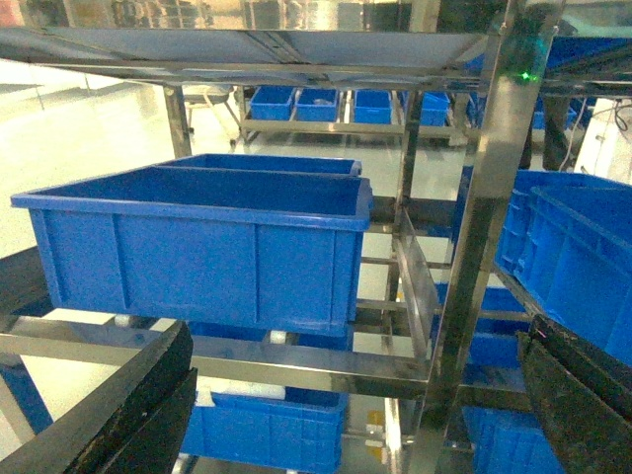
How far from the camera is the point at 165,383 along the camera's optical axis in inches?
3.30

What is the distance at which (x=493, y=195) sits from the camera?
0.345 meters

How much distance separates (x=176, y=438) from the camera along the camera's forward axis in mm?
89

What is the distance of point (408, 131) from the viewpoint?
1024 mm

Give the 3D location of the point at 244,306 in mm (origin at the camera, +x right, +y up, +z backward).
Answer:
(-108, -80, -533)

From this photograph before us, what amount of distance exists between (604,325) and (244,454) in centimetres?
67.0

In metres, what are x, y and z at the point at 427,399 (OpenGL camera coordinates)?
(0.122, -0.183, -0.477)

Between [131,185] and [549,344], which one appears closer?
[549,344]

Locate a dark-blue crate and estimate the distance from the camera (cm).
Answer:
[197, 247], 51.0 cm

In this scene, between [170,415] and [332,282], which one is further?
[332,282]

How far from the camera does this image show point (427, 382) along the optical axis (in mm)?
469

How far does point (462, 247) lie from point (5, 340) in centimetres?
60.3

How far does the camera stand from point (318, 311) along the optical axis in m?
0.521

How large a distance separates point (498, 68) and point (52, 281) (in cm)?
60.4

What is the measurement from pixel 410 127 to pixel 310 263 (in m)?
0.658

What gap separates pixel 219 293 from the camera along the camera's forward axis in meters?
0.531

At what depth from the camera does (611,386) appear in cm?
7.4

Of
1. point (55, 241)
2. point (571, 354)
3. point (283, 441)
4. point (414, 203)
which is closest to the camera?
point (571, 354)
